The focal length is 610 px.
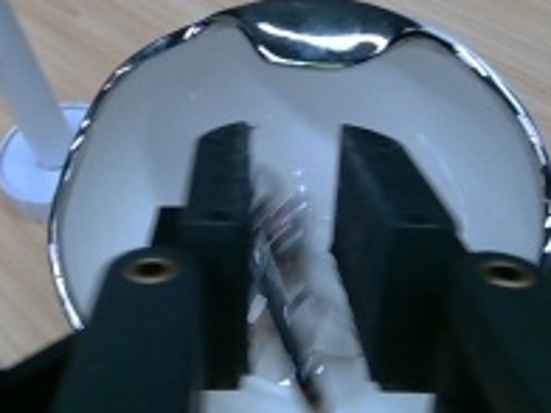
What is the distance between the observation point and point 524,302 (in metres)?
0.07

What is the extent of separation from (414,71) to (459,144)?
2.4 cm

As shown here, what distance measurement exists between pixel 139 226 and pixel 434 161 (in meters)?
0.09

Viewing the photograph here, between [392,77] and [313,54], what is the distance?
1.45 inches

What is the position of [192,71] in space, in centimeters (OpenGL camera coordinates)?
(-2.5, 4.1, -18.1)

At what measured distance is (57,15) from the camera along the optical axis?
13.73 inches

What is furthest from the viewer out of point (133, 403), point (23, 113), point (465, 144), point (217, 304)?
point (23, 113)

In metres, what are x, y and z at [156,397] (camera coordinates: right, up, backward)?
(-0.010, -0.016, -0.054)

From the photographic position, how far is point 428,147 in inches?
7.23

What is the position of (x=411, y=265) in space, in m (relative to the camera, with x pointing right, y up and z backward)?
(0.016, -0.007, -0.076)

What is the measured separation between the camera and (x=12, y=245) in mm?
265

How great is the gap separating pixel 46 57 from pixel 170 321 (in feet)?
1.01

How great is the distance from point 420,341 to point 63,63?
29.7 centimetres

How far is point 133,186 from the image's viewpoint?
0.19 m

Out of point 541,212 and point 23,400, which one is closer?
point 23,400

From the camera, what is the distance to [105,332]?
6.0 centimetres

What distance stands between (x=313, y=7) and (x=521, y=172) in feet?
0.22

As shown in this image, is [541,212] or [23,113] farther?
[23,113]

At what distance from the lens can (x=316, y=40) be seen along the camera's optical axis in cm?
15.3

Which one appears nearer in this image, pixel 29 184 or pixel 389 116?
pixel 389 116

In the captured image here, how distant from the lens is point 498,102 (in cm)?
15.6

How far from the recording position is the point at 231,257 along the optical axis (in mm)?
74

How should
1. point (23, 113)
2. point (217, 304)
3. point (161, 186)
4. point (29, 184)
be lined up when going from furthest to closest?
point (29, 184) > point (23, 113) > point (161, 186) > point (217, 304)
